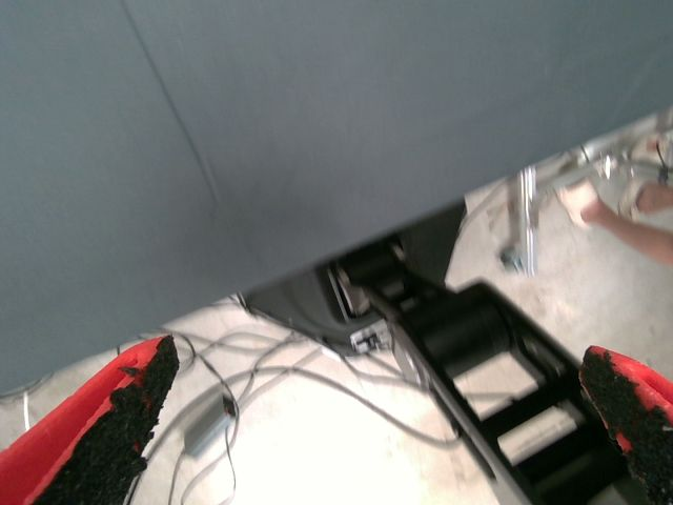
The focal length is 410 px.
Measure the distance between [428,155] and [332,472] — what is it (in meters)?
1.629

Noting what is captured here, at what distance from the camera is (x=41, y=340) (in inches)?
10.97

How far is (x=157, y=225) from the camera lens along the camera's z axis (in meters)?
0.273

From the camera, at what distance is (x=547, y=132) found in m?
0.358

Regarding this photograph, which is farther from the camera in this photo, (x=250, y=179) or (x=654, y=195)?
(x=654, y=195)

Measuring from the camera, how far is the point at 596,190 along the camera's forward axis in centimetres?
147.9

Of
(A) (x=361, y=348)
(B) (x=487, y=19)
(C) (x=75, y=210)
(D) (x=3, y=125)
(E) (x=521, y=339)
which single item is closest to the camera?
(D) (x=3, y=125)

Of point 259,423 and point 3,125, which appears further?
point 259,423

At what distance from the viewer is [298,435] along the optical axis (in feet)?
4.903

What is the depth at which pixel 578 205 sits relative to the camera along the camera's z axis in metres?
1.502

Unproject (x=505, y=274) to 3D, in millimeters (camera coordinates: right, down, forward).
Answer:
(624, 62, 1581)

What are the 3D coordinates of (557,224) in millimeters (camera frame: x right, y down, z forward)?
(824, -129, 1569)

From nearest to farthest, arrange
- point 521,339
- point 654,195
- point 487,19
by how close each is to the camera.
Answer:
point 487,19, point 521,339, point 654,195

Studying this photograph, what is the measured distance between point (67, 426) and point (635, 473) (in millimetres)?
102

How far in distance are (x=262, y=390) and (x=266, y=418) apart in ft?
0.404

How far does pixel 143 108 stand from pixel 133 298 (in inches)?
5.09

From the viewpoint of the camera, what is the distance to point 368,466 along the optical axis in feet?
5.601

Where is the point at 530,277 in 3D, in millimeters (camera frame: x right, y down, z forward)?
(748, 77, 1635)

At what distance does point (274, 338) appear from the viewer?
1.294m

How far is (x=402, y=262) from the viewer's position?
0.940 meters

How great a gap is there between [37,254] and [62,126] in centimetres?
8.2

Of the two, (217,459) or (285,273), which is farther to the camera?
(217,459)

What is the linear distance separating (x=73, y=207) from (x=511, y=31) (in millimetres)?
329
